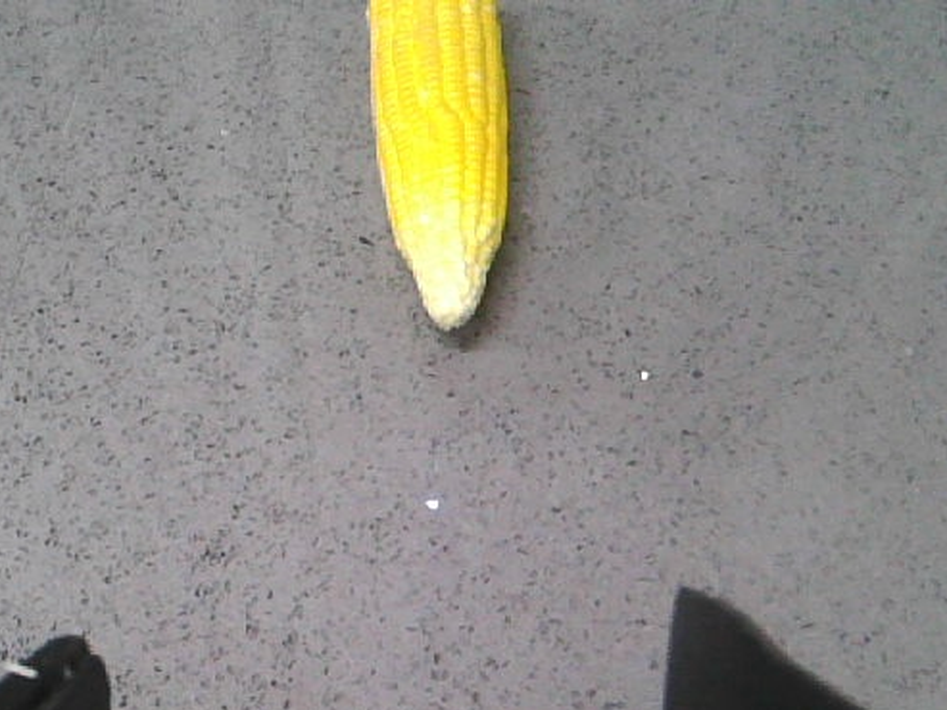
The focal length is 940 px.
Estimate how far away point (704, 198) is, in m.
0.363
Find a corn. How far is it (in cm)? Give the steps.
Pixel: (435, 48)
Opposite edges: (382, 165), (506, 161)
Size in the image = sqrt((506 - 382)^2 + (165 - 161)^2) = 124 px
Real size: about 4.3 cm
Distance = focal length * real size / size in the image = 940 * 4.3 / 124 = 32.6 cm
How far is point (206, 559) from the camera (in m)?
0.280
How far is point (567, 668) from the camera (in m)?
0.264
